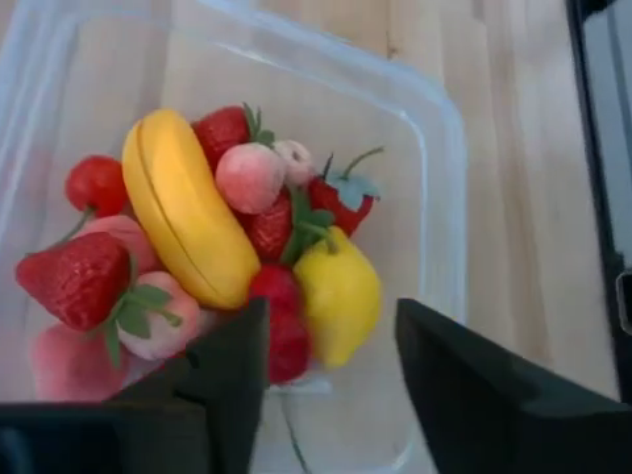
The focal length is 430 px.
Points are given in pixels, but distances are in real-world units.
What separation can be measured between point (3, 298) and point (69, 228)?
0.119 ft

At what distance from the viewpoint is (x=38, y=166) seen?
6.85 inches

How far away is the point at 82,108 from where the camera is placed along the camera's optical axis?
18.6cm

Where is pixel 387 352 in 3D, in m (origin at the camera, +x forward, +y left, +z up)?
(0.231, -0.038, -0.062)

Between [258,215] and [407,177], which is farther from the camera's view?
[407,177]

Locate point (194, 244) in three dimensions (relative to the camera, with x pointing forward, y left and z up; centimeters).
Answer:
(15.8, 4.6, -0.3)

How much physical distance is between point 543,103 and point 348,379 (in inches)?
10.39

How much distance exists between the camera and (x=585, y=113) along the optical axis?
353mm

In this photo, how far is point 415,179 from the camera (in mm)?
263

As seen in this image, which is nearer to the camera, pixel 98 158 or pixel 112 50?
pixel 98 158

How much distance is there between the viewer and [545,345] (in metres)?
0.285

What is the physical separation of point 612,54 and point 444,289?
1.038ft

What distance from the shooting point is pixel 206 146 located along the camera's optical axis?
0.174 meters

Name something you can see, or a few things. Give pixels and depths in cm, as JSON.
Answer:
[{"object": "red berry", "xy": [285, 316], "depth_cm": 15.9}, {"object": "banana", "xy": [183, 203], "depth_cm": 15.7}, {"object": "lemon", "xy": [340, 292], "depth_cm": 17.8}]

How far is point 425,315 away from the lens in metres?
0.094

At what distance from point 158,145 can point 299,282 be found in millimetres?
77

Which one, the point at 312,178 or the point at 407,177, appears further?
the point at 407,177

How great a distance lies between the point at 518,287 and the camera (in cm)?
28.4
